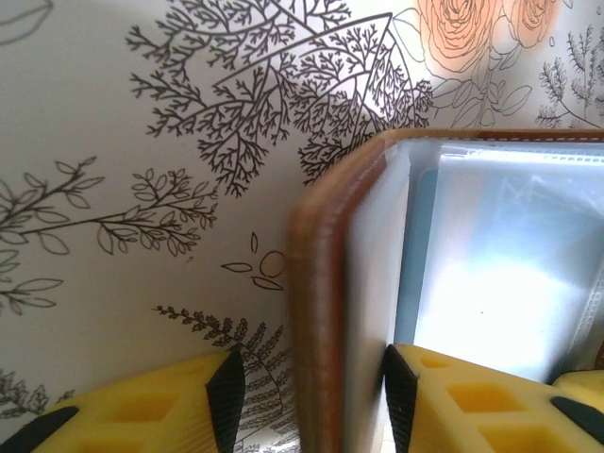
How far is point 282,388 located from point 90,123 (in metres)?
0.08

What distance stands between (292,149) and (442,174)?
0.04 m

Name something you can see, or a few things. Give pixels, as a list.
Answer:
- clear sleeves (500, 274)

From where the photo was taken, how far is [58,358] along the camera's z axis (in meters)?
0.07

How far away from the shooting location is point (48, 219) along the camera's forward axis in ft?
0.20

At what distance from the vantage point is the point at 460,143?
92 mm

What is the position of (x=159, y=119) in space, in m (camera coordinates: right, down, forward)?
(-0.026, -0.020, 0.066)

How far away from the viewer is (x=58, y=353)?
2.67 inches

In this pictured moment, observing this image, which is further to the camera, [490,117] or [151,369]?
[490,117]

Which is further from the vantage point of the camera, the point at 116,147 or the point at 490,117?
the point at 490,117

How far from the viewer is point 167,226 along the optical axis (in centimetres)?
7.3

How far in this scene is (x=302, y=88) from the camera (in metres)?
0.08

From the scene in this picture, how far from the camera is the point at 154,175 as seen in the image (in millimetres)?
69

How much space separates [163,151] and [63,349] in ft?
0.14

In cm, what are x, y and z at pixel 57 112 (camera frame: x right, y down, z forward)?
(-3.9, -1.8, 5.7)

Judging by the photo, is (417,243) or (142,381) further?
(417,243)

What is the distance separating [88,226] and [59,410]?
3.2 cm

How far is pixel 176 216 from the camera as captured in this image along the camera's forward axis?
0.07 meters
